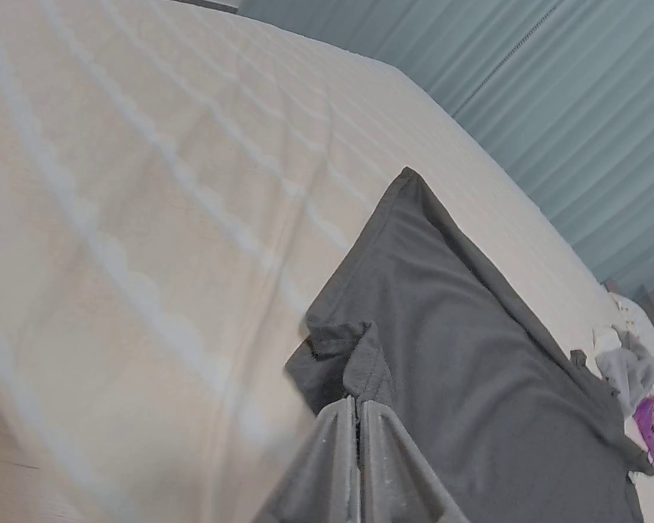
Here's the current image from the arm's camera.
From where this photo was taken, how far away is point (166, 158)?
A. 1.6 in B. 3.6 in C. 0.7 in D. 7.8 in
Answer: D
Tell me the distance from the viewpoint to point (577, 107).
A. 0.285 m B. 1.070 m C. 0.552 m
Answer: B
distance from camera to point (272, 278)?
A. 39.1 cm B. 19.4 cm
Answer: B
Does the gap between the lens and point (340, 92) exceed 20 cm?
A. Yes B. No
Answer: A
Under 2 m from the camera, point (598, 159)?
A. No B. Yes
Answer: B
